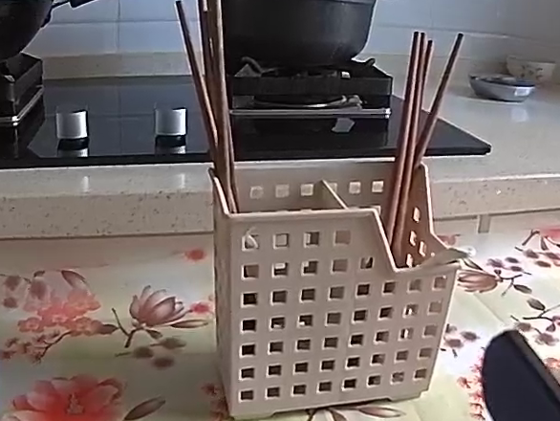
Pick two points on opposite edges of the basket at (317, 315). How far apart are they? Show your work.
Real size ~ 16.2 cm
Edge pixels: (333, 163), (344, 404)
Size in the image = sqrt((344 - 333)**2 + (404 - 163)**2) = 241 px
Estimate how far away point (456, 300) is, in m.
0.50
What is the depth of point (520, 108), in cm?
86.6
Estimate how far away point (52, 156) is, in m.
0.56
